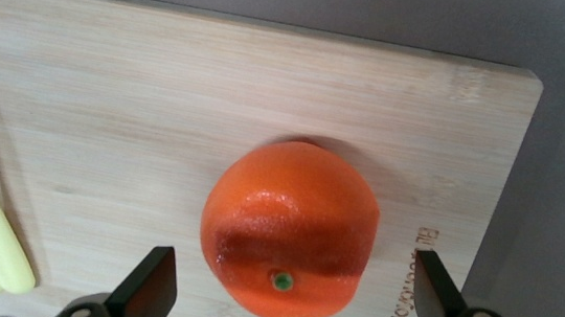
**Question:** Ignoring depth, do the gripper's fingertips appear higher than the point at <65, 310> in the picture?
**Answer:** yes

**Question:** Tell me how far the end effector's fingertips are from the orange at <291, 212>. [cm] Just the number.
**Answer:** 3.3

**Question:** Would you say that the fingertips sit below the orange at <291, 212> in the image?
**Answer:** yes

